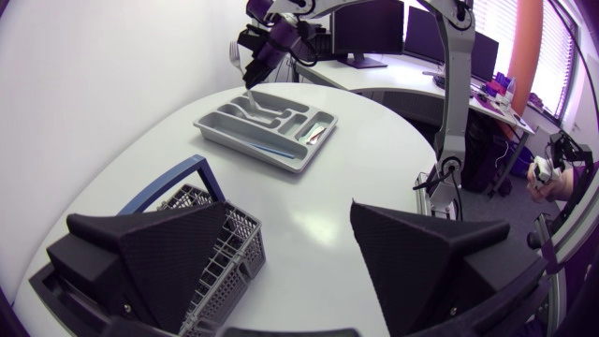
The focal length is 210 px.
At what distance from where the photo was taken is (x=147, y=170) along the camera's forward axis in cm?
49.7

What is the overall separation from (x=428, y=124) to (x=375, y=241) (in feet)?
8.37

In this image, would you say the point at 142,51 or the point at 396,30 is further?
the point at 396,30

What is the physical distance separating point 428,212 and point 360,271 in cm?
18.5

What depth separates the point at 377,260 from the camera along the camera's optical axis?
7.3cm

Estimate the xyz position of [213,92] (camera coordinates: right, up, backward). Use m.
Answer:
(-0.397, 0.313, -1.016)

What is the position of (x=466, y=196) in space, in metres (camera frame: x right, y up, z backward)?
(1.470, -0.363, -1.298)

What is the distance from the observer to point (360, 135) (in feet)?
2.10

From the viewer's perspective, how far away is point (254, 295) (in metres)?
0.28

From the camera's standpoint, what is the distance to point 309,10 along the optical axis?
0.29 m

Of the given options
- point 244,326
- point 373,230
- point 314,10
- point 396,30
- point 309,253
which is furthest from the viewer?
point 396,30

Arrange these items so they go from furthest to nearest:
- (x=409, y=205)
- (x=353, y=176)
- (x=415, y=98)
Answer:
(x=415, y=98) → (x=353, y=176) → (x=409, y=205)

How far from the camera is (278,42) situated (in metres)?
0.35

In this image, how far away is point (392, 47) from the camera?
132.2cm

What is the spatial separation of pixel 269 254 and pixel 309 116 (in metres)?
0.43

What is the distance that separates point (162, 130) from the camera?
0.66 metres

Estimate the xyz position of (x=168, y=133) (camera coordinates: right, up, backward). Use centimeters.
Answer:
(-42.4, 6.7, -64.5)

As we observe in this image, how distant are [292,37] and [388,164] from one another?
1.316 ft

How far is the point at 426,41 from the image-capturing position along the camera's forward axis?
1247 mm

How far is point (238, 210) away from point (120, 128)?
0.61 m

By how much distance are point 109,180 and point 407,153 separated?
2.950ft

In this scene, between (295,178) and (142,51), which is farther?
(142,51)

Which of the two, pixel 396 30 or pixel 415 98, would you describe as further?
pixel 415 98
